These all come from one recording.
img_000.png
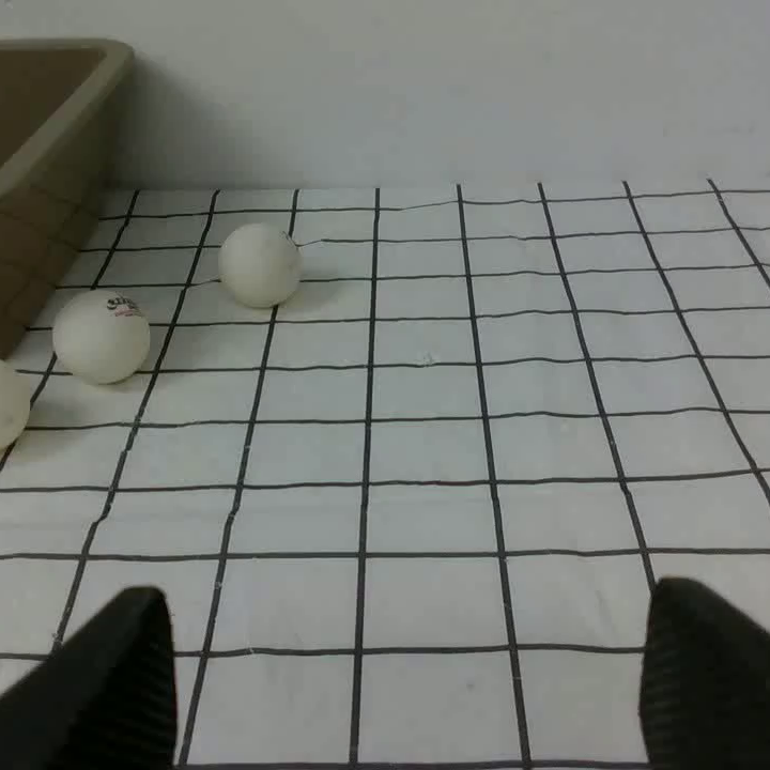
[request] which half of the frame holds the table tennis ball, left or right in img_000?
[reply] Left
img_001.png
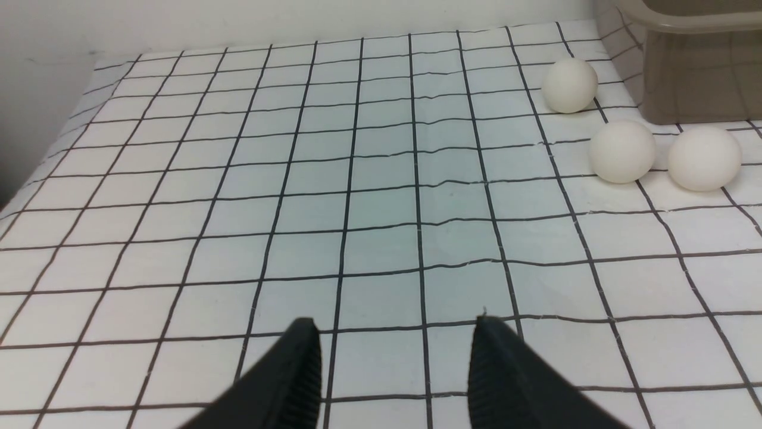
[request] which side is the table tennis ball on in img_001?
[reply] Right
